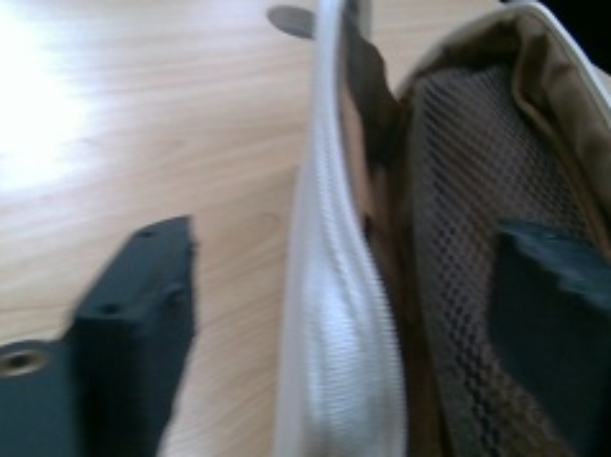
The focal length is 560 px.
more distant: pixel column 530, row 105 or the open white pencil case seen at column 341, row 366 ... pixel column 530, row 105
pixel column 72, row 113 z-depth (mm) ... 274
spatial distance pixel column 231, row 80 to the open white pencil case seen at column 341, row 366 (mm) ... 266
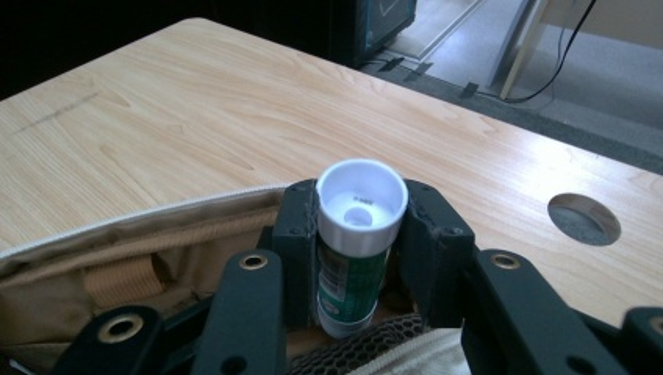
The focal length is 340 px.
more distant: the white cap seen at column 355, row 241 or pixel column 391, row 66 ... pixel column 391, row 66
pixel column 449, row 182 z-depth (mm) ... 285
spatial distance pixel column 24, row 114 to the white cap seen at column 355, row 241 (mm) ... 431
